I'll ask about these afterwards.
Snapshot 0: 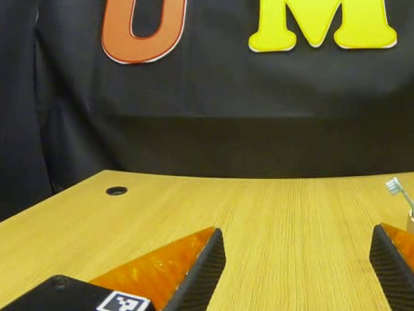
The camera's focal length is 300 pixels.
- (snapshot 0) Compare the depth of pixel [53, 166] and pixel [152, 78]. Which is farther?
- Pixel [53, 166]
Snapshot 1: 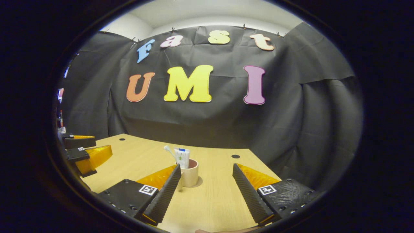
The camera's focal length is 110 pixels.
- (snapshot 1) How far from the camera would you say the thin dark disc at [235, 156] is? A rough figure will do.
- 56 cm
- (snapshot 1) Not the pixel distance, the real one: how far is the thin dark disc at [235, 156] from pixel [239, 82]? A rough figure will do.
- 53 cm
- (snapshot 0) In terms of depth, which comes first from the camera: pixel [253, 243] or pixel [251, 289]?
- Pixel [251, 289]
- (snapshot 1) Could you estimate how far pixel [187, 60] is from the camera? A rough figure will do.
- 69 cm
